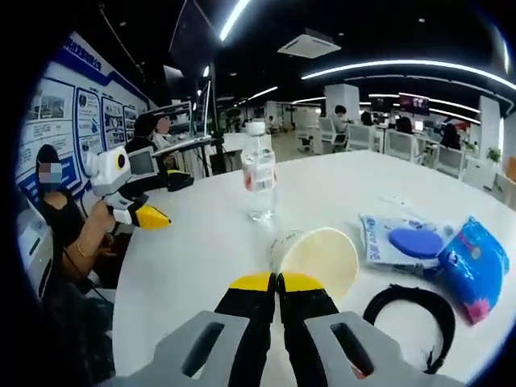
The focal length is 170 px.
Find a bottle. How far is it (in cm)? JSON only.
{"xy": [259, 157], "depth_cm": 27.2}
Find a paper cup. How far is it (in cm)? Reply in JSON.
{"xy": [323, 254], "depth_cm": 12.1}
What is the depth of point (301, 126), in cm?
516.7
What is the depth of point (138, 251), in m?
0.237
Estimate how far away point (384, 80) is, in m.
3.660
